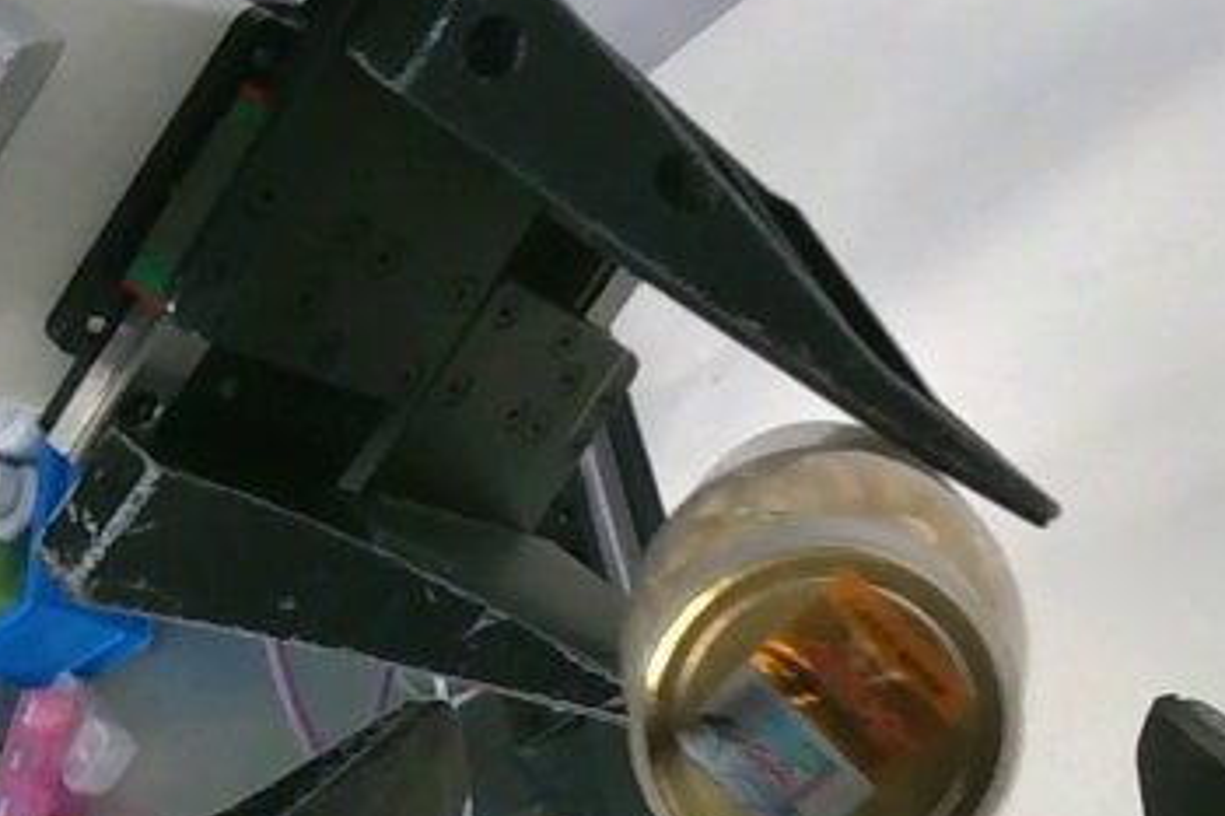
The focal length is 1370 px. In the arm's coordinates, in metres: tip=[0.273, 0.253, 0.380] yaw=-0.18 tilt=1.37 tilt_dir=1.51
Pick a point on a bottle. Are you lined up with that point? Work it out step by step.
Bottle: at (824, 614)
Going straight down, the gripper lands at: (803, 723)
Offset right in the picture: about 0.010 m
Offset up in the picture: about 0.006 m
Picture right, in the arm's axes = (cos(yaw), sin(yaw)) = (cos(-0.18), sin(-0.18)) = (0.984, -0.179)
Picture up, in the arm's axes = (-sin(yaw), cos(yaw)) = (0.179, 0.984)
Move = offset right * picture right + offset up * picture up = 0.010 * (0.984, -0.179) + 0.006 * (0.179, 0.984) = (0.011, 0.004) m
Goal = tip + move = (0.273, 0.253) + (0.011, 0.004) = (0.284, 0.257) m
Length of the move = sqrt(0.011^2 + 0.004^2) = 0.012 m
Lined up (within 0.02 m)? 0.012 < 0.02, so yes
